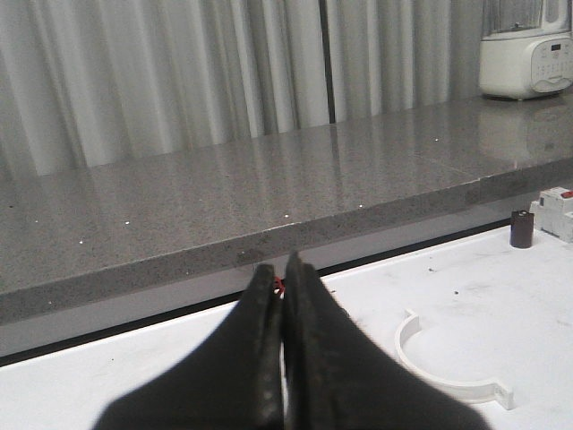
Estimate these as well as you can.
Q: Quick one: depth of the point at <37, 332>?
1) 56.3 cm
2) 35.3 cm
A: 1
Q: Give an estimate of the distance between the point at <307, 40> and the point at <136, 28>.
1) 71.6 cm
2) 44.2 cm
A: 2
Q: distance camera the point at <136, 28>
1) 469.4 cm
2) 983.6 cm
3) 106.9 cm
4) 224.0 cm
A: 3
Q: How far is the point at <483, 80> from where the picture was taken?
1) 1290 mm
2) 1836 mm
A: 1
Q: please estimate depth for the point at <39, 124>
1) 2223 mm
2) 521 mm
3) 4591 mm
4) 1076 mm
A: 4
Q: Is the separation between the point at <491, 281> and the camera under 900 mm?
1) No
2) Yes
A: 2
